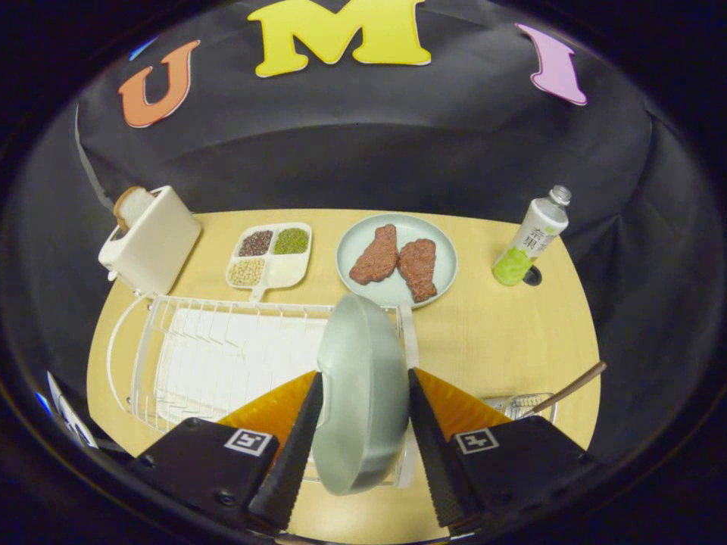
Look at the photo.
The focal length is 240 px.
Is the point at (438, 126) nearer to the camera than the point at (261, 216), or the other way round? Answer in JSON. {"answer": "point at (438, 126)"}
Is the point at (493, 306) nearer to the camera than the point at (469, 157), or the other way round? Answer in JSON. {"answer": "point at (493, 306)"}
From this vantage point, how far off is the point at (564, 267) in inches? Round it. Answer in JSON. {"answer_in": 17}
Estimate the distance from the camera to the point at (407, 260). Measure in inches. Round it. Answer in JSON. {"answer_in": 16}
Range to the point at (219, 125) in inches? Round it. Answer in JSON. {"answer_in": 15}
